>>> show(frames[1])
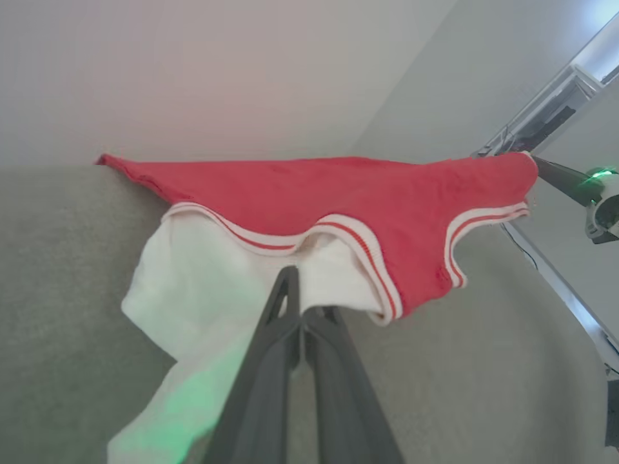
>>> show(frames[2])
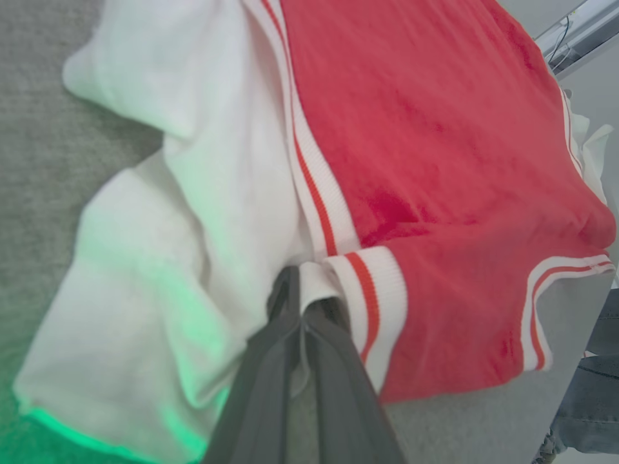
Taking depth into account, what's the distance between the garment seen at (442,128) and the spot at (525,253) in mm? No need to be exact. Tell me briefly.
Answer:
About 79mm.
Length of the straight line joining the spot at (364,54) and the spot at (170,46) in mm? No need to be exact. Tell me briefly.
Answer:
Approximately 79mm.
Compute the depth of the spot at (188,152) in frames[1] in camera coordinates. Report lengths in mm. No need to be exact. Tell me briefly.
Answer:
The depth is 444mm.
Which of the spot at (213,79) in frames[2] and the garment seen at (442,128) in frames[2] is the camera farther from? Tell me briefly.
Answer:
The garment seen at (442,128) in frames[2] is more distant.
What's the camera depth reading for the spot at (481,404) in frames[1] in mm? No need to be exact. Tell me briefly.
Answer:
Depth: 290mm.
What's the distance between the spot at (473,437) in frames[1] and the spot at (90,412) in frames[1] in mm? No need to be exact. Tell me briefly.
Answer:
It's about 281mm.
